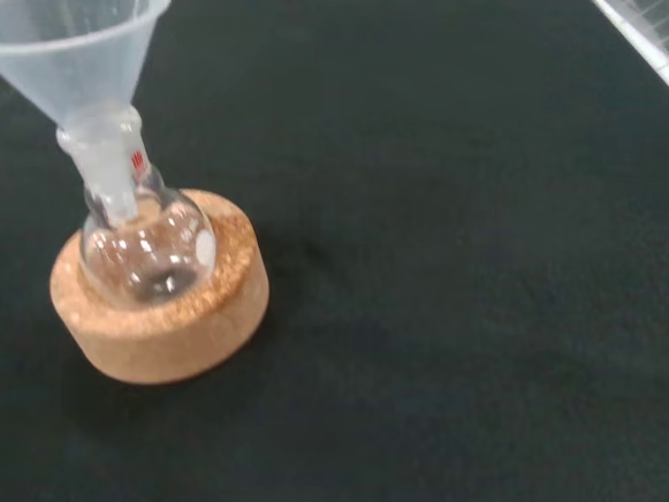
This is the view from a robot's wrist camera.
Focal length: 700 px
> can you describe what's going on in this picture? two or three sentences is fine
a clear round-bottom flask is sitting in a cork ring with a translucent plastic funnel stuck in its neck. they're on the left side of a dark, mostly bare surface. there's a bit of something white in the top right corner.
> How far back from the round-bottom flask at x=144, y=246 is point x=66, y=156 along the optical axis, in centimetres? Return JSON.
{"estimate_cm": 12.7}
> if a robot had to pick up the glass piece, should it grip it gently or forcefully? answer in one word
gently
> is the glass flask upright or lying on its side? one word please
upright
